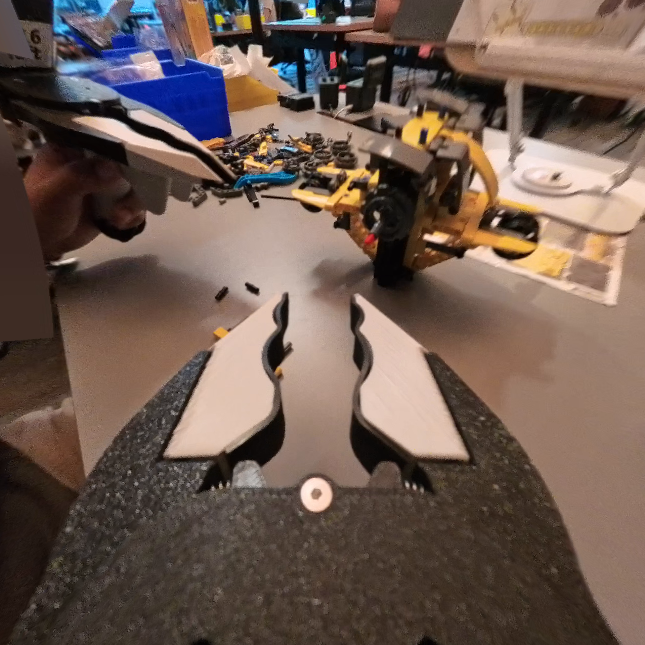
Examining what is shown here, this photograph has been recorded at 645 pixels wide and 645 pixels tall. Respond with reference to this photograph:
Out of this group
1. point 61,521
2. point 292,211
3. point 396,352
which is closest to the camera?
point 396,352

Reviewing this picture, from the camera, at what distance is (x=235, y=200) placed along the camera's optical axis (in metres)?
0.391

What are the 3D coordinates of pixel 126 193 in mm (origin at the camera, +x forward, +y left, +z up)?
(254, 184, 121)

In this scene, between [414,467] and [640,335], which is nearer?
[414,467]

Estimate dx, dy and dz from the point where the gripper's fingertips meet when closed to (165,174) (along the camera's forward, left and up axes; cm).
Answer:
(4.9, 11.7, 9.6)

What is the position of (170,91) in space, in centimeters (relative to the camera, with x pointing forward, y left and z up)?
(47.4, 26.5, 40.4)

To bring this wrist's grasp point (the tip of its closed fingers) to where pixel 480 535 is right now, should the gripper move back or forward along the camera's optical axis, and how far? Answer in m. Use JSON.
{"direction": "back", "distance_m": 0.106}

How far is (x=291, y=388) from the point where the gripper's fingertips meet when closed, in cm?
8.2

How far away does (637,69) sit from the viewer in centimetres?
22.1

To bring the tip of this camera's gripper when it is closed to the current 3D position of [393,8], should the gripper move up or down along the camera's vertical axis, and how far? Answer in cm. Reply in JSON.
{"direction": "up", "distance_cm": 184.3}

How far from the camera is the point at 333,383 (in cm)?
20.1

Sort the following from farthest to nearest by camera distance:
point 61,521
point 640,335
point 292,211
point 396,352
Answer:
point 292,211 → point 640,335 → point 61,521 → point 396,352

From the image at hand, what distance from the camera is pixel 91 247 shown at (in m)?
0.324

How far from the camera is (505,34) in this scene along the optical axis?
0.286 meters

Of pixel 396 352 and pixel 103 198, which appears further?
pixel 103 198

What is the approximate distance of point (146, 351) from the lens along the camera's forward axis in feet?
0.734

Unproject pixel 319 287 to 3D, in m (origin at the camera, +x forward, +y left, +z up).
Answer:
(0.268, 0.002, 0.034)

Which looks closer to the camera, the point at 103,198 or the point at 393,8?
the point at 103,198

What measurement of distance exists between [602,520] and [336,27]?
273.9 centimetres

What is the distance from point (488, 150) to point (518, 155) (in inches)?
2.87

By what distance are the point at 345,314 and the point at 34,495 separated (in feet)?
0.844

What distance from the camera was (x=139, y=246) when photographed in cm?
32.2

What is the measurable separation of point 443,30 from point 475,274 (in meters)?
0.320

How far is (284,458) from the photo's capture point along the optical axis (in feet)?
0.555

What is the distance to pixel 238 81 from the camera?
2.310 feet

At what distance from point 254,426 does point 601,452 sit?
0.219 metres

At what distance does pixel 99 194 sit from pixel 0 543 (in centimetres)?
25.8
